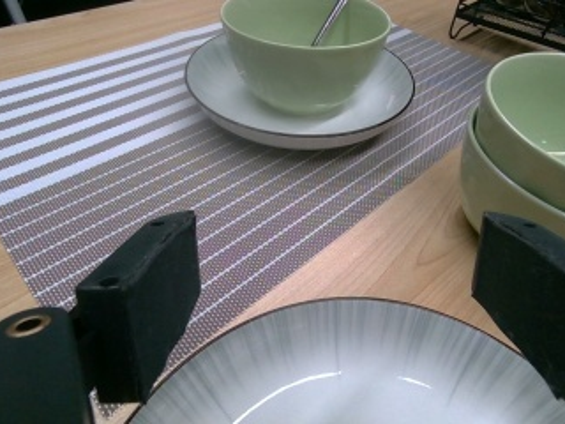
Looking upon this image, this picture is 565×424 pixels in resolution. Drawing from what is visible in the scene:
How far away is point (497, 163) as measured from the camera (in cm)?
22.4

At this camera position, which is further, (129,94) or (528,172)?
(129,94)

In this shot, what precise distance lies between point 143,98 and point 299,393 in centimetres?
30.3

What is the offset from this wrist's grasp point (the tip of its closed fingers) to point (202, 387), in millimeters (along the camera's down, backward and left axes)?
(71, -59, 51)

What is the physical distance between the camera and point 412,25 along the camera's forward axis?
1.756 ft

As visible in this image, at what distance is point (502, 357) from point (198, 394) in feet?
0.469

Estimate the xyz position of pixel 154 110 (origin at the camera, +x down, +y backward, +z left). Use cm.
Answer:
(-9.4, -35.9, 11.8)

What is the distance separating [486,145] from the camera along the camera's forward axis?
23.2cm

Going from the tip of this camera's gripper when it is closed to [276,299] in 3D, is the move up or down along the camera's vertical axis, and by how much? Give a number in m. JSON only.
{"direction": "down", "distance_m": 0.045}

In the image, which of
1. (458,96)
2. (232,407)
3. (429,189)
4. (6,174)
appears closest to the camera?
(232,407)

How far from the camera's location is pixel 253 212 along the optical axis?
28.3cm

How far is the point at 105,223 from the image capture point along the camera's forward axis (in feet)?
0.782

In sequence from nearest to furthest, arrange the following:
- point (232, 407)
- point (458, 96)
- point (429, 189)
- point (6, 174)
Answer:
point (232, 407) → point (6, 174) → point (429, 189) → point (458, 96)

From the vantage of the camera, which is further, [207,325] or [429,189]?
[429,189]

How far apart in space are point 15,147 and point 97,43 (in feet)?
0.717

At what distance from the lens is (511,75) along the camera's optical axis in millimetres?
270

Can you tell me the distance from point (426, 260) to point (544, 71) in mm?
168

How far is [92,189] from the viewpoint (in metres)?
0.257

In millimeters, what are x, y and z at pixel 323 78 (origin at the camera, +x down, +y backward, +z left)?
(-112, -320, -35)

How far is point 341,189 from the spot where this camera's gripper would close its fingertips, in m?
0.207

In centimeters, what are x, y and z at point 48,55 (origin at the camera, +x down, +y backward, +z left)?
(-15.0, -37.6, 22.4)

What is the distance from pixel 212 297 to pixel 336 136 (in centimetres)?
16.1

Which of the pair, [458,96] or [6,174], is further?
[458,96]

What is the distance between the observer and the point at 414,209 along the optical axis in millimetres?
303

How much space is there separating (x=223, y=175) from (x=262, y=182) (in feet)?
0.103

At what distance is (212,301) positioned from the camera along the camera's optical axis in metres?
0.219

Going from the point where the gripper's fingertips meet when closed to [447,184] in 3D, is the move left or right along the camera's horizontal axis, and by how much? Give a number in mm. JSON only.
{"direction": "right", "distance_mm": 126}
